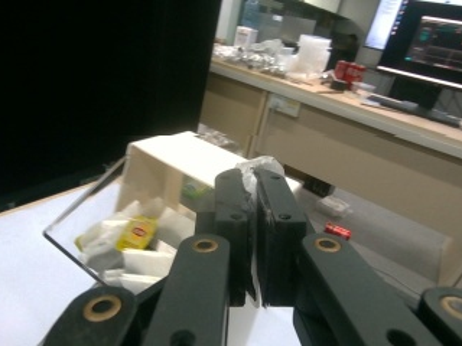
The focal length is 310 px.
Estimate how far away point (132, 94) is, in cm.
116.3
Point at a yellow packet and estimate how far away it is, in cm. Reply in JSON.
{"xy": [140, 228], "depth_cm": 25.4}
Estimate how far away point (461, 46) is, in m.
1.46
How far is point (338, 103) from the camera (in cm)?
145.7
